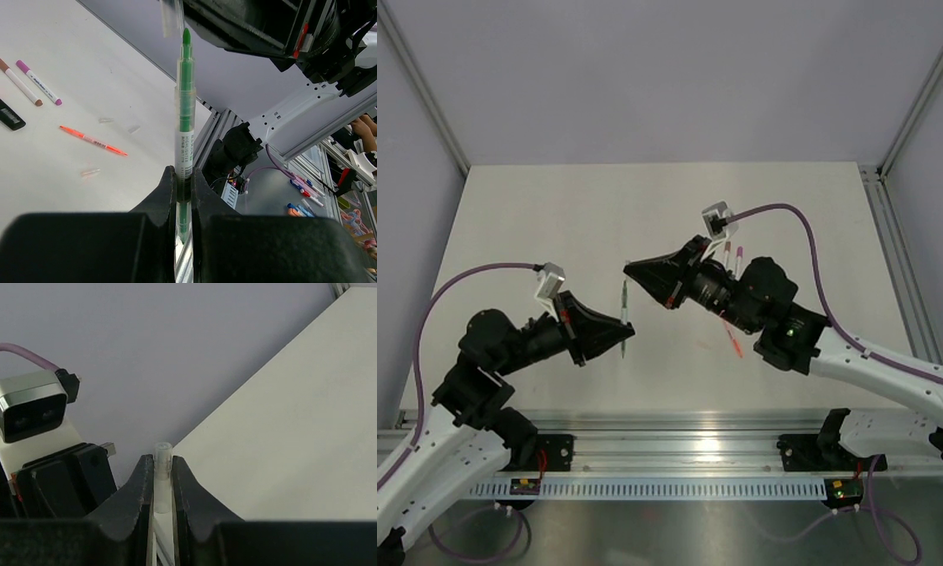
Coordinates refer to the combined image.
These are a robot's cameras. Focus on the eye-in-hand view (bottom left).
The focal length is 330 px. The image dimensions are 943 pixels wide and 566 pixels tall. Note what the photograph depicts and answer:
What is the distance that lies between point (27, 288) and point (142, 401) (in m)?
0.31

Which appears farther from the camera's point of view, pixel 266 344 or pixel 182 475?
pixel 266 344

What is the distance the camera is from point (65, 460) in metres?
0.22

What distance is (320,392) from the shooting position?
2.089 ft

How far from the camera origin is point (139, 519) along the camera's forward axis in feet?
0.26

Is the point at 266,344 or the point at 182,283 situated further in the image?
the point at 266,344

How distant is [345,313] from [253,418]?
1.071 ft

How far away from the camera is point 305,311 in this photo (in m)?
0.82

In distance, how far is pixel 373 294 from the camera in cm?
74.6

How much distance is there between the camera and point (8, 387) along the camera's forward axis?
190 mm

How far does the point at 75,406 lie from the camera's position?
664mm

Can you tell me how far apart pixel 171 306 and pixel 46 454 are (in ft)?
1.71

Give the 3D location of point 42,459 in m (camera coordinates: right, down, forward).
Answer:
(-0.099, 0.024, 0.217)

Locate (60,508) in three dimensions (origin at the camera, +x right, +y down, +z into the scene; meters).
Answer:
(-0.080, 0.052, 0.201)

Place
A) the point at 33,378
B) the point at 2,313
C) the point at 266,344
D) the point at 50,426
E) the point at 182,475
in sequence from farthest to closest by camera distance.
the point at 266,344 → the point at 2,313 → the point at 50,426 → the point at 33,378 → the point at 182,475

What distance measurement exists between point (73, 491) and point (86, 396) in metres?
0.49

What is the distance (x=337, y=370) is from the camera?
0.65m
